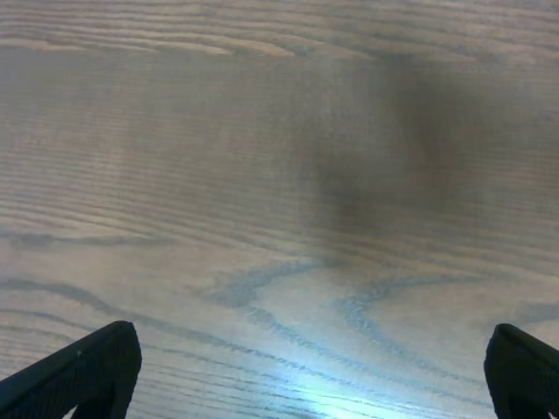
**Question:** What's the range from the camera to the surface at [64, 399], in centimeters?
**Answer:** roughly 7.6 centimeters

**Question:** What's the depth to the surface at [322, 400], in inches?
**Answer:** roughly 10.8 inches

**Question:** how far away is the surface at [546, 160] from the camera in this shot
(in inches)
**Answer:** roughly 10.9 inches

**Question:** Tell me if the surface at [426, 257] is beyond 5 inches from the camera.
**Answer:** yes

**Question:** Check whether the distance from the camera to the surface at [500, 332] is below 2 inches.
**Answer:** no

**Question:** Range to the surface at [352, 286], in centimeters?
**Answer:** roughly 28.8 centimeters

